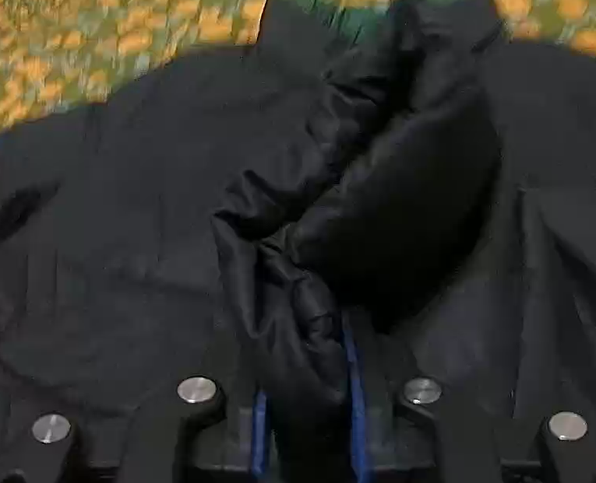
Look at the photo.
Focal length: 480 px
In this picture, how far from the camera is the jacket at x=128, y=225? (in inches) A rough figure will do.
12 in
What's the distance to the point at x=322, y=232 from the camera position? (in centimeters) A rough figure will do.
9 cm
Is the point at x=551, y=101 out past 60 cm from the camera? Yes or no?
no
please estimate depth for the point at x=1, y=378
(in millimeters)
242 mm
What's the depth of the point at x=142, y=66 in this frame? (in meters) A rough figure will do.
0.50 m
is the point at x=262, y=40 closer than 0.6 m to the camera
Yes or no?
yes
